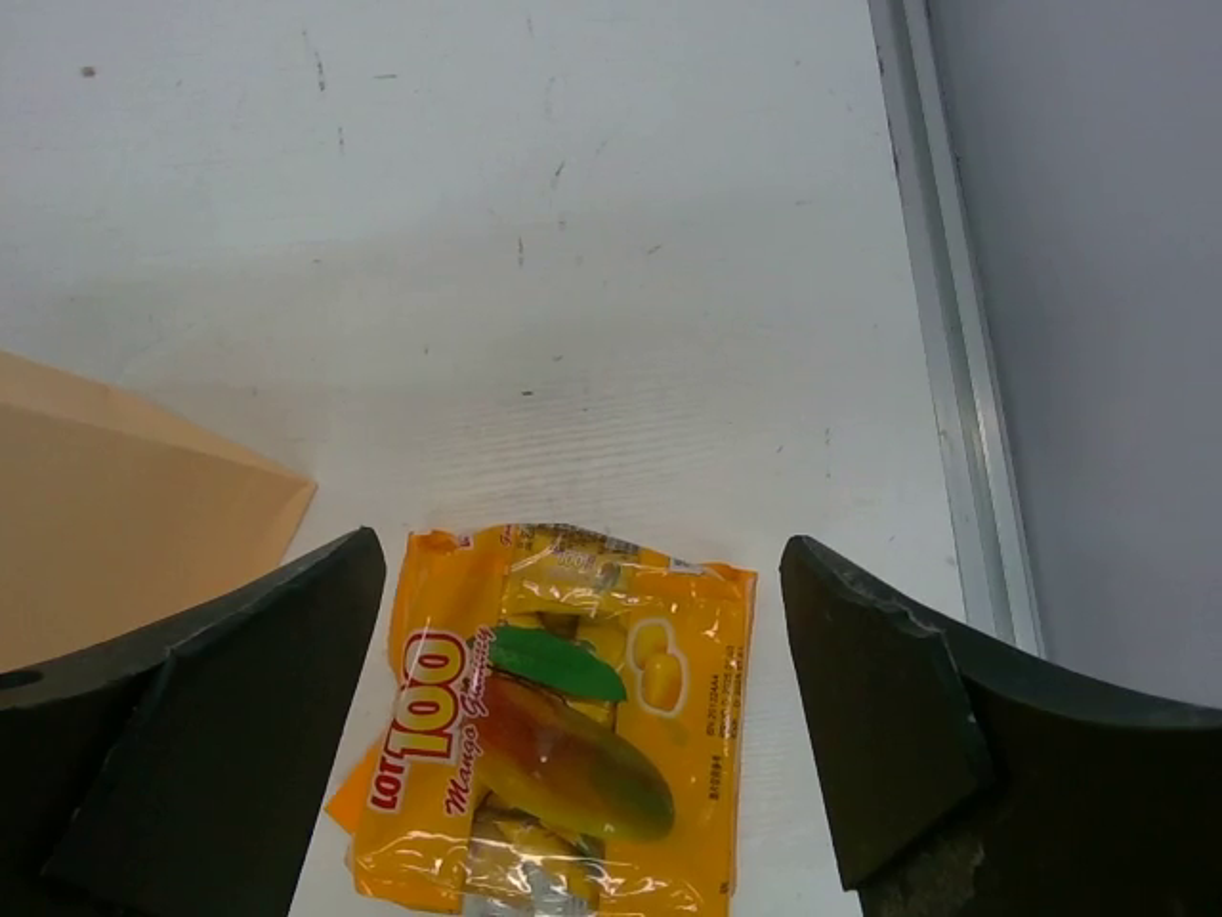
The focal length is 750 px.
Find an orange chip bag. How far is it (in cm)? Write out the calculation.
Pixel: (548, 772)
Endpoints: (395, 711), (738, 735)
Size in the image = √((738 - 395)² + (735 - 711)²) = 344 px
True size ≈ 12.6 cm
Distance = focal length × true size / size in the image = 750 × 12.6 / 344 = 27.5 cm
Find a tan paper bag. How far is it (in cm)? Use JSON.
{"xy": [163, 507], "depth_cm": 24.5}
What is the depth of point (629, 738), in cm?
27.1
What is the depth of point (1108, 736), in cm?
5.3
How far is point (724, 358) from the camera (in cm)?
35.7
